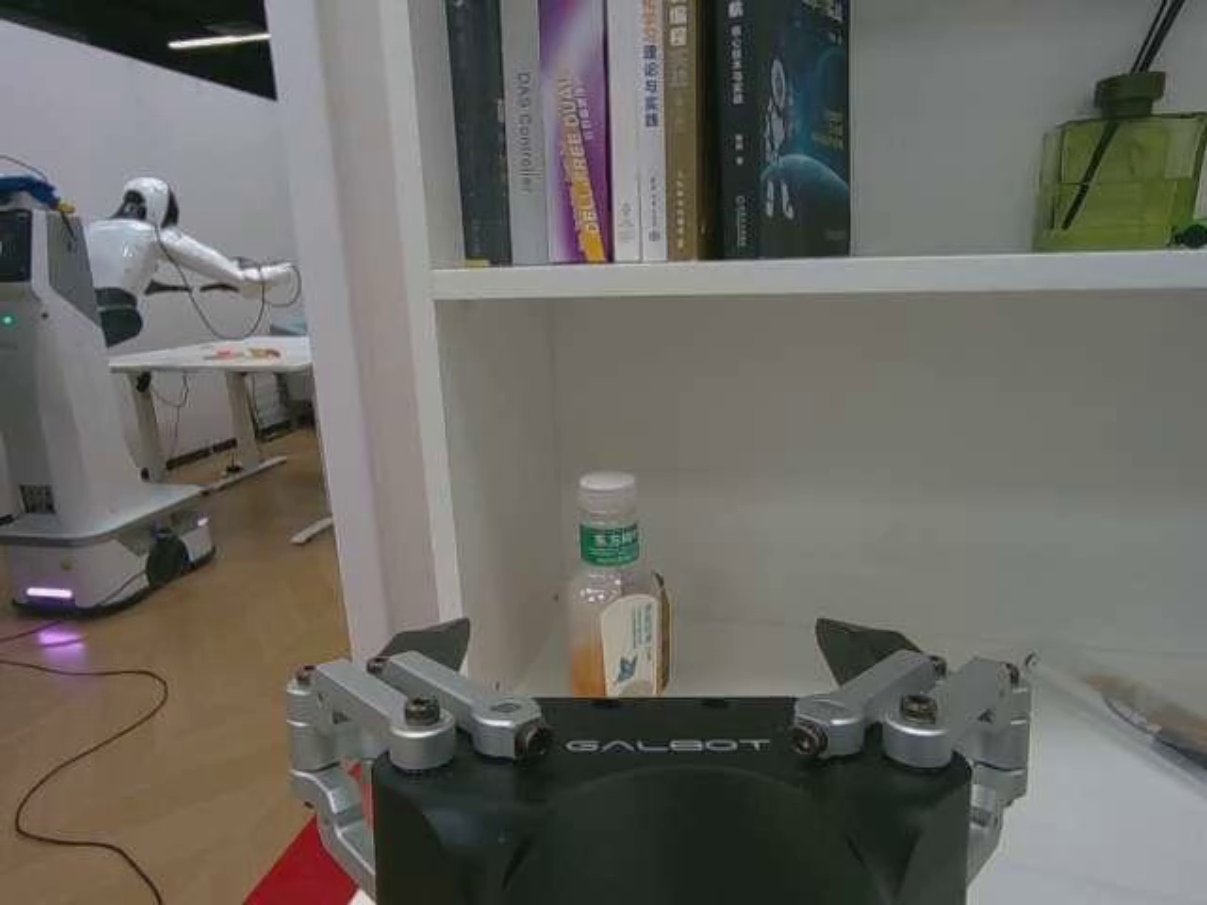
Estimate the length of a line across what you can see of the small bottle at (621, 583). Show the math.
Physical size ≈ 6.3 cm
Opposite edges: (567, 586), (658, 581)
Size in the image = sqrt((658 - 567)^2 + (586 - 581)^2) = 91 px
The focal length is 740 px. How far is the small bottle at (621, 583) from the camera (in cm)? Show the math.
Depth = focal length * physical size / size in the image = 740 * 6.3 / 91 = 51.2 cm
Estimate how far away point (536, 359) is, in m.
0.65
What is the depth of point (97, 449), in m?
2.42
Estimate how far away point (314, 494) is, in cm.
365.7
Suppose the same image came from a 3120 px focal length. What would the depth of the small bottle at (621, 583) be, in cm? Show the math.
Depth = focal length * physical size / size in the image = 3120 * 6.3 / 91 = 216.0 cm
